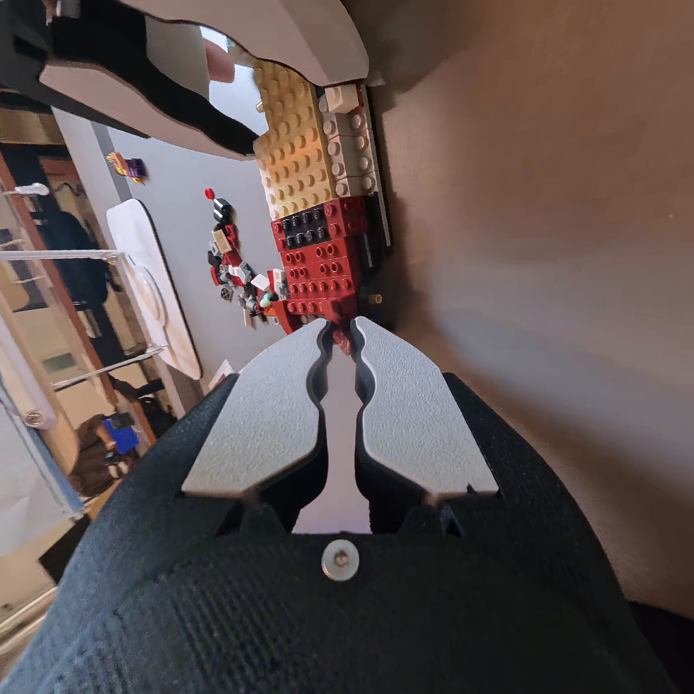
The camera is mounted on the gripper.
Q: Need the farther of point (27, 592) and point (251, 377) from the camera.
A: Point (27, 592).
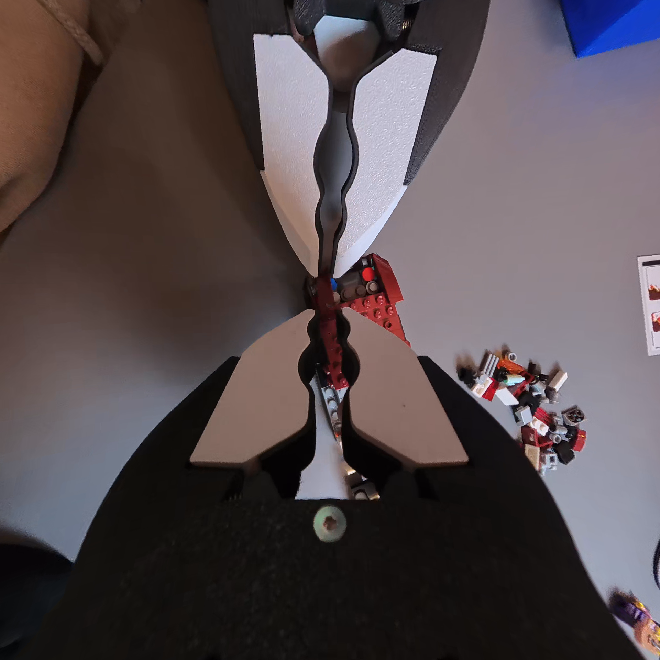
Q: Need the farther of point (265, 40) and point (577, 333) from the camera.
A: Point (577, 333).
